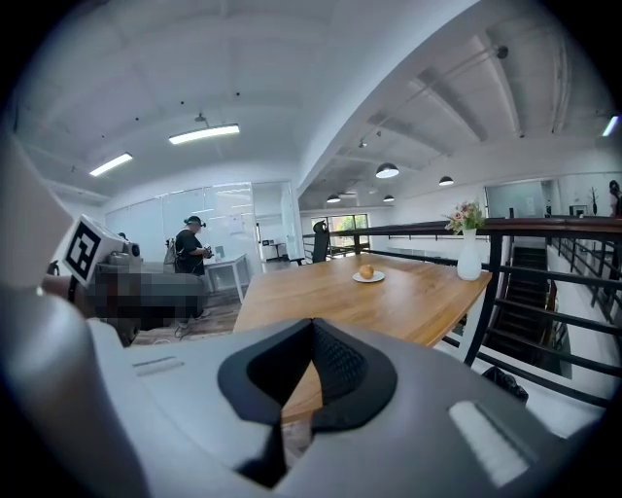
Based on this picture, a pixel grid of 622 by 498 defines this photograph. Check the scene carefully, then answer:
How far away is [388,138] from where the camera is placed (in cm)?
342.4

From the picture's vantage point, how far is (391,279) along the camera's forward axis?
2.056ft

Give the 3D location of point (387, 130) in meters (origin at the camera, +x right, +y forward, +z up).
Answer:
(1.944, 2.987, 3.029)

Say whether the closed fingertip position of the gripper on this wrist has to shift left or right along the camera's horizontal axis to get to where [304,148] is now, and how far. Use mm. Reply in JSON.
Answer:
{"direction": "left", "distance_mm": 159}

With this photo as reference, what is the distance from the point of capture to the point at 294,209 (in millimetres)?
3525

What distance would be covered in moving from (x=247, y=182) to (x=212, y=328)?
306.9cm

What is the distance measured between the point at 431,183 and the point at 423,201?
86.5cm

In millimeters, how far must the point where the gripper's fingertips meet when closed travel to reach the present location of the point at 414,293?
531

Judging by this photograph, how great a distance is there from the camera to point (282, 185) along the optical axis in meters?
3.744

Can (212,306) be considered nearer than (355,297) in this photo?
No

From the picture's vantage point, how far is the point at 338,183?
22.068 ft

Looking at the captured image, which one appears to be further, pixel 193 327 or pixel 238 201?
pixel 238 201

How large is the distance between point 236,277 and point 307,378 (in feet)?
7.897

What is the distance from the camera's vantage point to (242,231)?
321.1 cm

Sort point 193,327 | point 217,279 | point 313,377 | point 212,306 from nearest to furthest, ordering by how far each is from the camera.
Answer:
point 313,377 < point 193,327 < point 212,306 < point 217,279

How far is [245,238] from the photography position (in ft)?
10.606

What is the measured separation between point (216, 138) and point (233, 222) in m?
2.009

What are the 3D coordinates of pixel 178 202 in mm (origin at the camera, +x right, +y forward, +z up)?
(-3215, 2715, 1063)

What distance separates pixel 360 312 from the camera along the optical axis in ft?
1.382

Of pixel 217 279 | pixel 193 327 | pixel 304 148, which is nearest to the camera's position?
pixel 193 327

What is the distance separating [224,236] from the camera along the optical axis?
3103 mm

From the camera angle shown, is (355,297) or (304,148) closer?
(355,297)

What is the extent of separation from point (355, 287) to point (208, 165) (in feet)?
13.484

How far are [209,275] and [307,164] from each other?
3.296m

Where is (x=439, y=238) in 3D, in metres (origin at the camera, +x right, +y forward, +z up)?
(5.266, 4.964, 0.346)

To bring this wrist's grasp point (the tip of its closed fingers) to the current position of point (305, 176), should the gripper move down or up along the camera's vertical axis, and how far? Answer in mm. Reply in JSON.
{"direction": "up", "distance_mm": 1500}

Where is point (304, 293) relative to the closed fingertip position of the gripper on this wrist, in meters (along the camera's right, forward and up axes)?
(-0.028, 0.528, -0.152)
